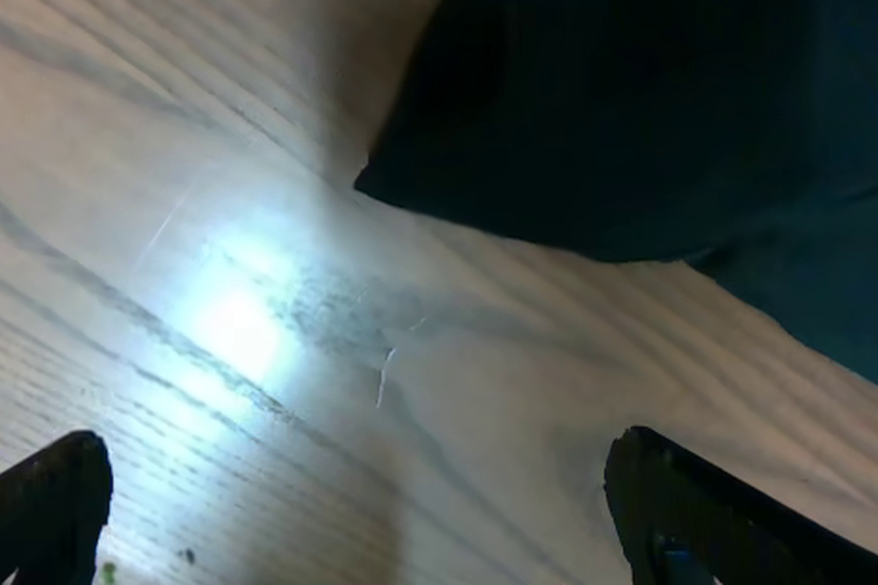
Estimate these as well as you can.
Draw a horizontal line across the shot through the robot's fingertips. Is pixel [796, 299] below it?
No.
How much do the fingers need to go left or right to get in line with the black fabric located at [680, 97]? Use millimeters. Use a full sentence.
The lateral offset of the black fabric located at [680, 97] from the gripper fingertips is 94mm to the right.
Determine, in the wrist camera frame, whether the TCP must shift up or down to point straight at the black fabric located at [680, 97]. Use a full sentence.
In the wrist camera frame, the gripper points at the black fabric located at [680, 97] by going up.
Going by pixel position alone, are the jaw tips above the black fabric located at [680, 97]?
No.
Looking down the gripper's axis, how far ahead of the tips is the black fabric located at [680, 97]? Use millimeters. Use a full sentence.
In the gripper's forward direction, the gap from the tips to the black fabric located at [680, 97] measures 109mm.
